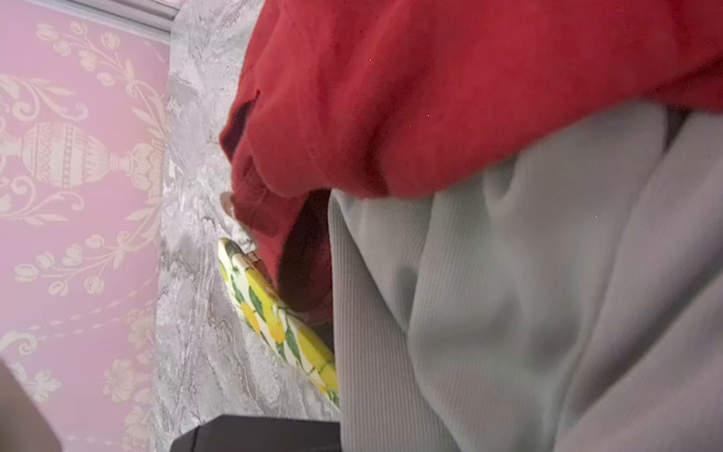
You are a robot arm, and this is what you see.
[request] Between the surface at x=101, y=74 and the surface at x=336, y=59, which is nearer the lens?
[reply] the surface at x=336, y=59
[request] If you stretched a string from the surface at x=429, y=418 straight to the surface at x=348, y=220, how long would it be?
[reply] about 56 millimetres
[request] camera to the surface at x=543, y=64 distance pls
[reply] about 81 millimetres
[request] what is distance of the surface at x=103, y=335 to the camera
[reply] about 652 millimetres
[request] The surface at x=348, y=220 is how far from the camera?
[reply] about 143 millimetres
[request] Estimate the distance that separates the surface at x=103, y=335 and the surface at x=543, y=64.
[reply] about 700 millimetres
